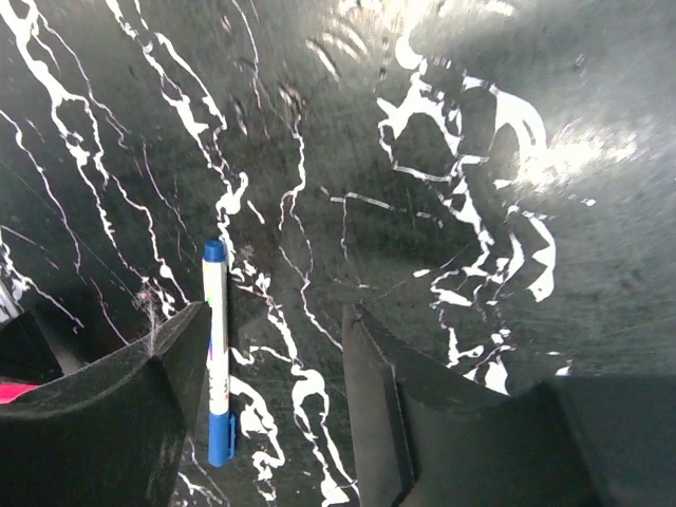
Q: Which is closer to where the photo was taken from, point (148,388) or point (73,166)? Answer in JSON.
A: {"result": "point (148,388)"}
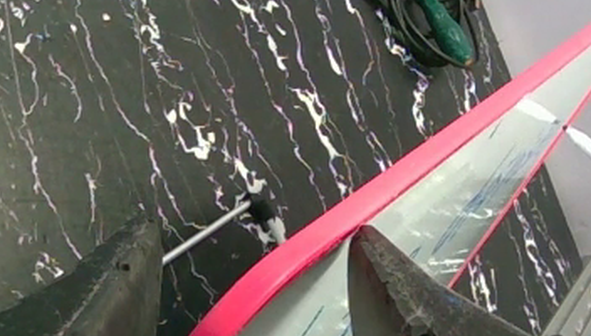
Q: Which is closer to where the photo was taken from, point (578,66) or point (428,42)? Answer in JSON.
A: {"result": "point (578,66)"}
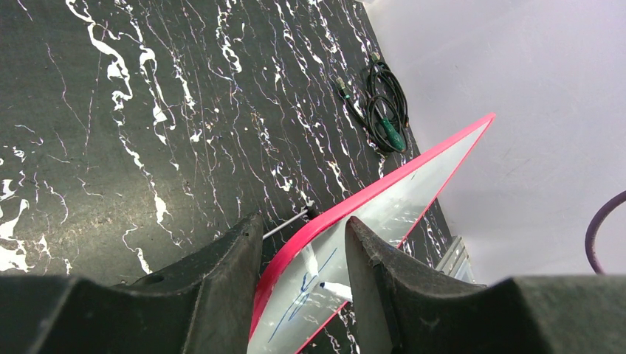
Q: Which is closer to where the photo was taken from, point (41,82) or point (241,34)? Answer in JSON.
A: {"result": "point (41,82)"}
